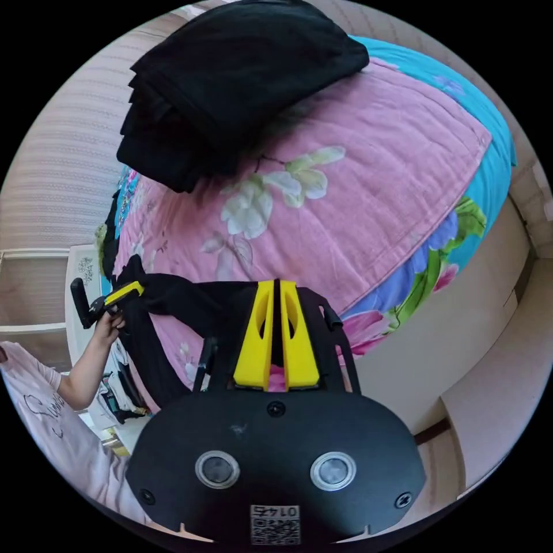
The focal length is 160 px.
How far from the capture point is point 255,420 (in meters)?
0.040

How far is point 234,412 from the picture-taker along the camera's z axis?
0.042m
